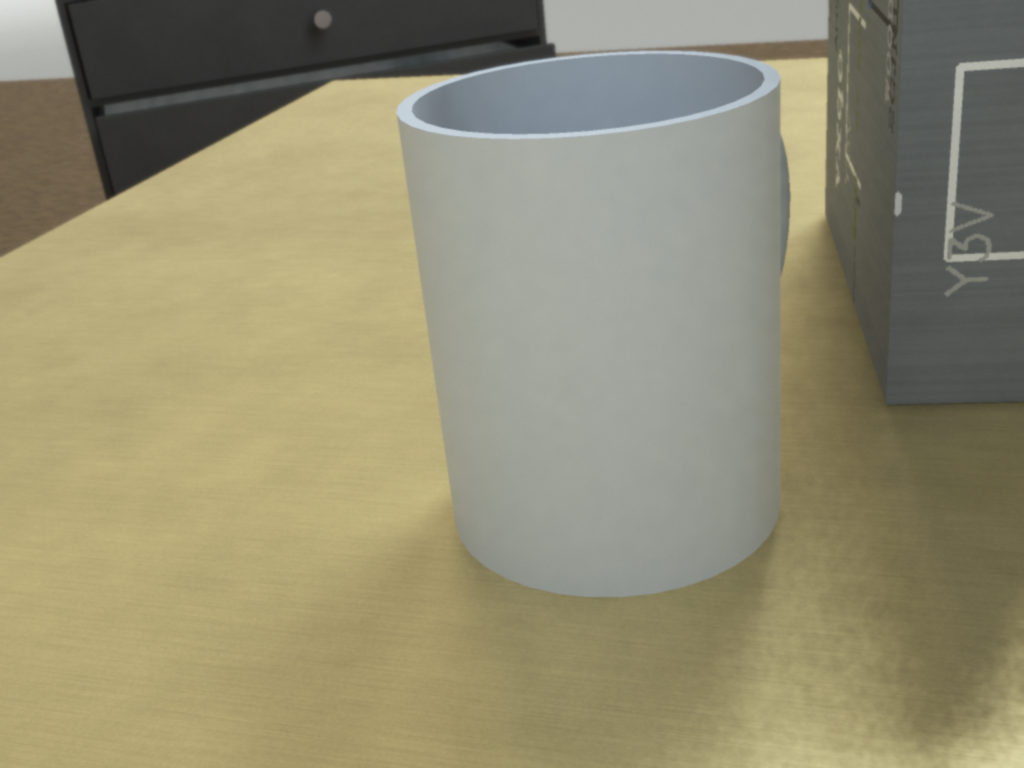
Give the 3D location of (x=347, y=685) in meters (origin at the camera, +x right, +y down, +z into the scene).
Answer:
(-0.032, 0.058, 0.224)

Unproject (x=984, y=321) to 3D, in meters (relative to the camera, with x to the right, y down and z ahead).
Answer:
(0.118, -0.016, 0.288)

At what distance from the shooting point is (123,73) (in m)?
1.587

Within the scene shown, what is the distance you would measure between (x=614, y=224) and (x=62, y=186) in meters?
3.653

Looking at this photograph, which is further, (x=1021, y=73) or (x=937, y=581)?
(x=1021, y=73)

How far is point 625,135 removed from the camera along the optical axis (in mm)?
199

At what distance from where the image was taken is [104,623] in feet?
0.821

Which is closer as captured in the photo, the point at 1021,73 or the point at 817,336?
the point at 1021,73

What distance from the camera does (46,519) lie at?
294 mm

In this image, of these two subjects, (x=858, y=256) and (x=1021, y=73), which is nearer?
(x=1021, y=73)

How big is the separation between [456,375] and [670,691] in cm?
7.5

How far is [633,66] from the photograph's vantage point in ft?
0.864

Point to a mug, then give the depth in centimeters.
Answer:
(605, 311), 21.3 centimeters

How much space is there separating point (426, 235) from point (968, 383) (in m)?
0.153

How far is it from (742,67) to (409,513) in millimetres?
127

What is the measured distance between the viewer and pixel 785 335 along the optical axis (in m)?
0.349

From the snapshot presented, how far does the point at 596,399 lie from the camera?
0.221m

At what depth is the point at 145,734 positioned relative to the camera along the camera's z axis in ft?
0.712
